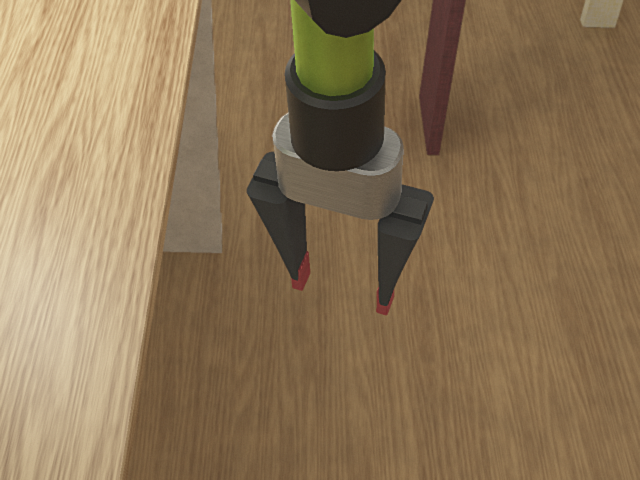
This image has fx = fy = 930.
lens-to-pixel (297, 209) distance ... 59.4 centimetres.
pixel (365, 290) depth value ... 193.3 centimetres.
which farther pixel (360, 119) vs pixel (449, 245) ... Pixel (449, 245).
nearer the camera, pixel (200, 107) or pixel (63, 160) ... Pixel (63, 160).
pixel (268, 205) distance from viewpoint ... 56.8 centimetres.
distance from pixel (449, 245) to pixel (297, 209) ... 147.4 centimetres.
